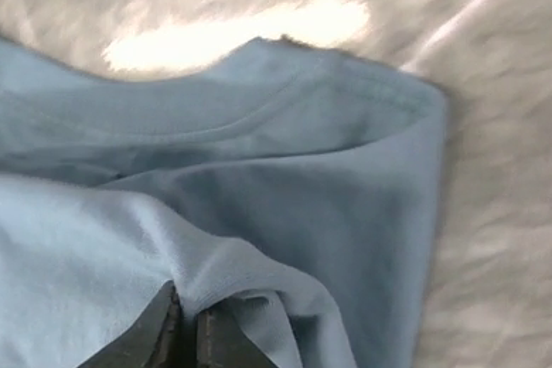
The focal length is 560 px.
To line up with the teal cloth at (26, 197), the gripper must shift left.
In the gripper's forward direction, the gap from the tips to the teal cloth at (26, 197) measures two inches.
